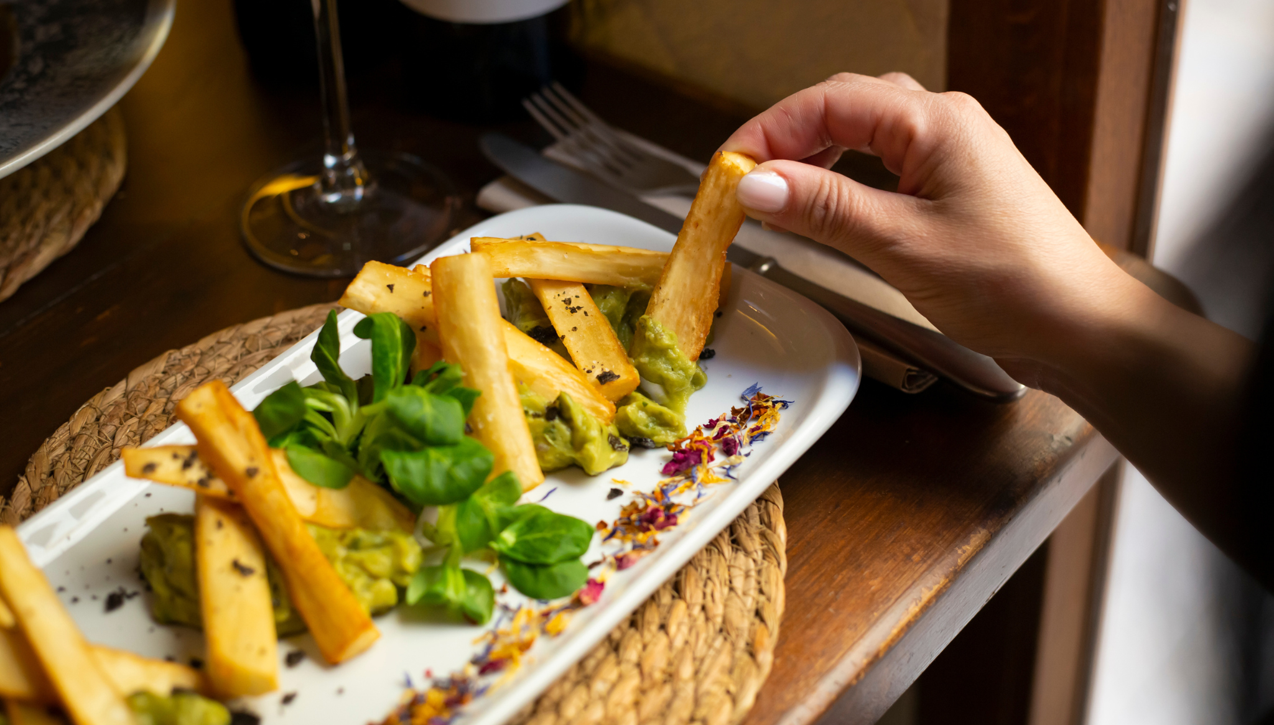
How far away from the viewer does the silver knife sit (inches)? Answer in JSON. Answer: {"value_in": 18.7}
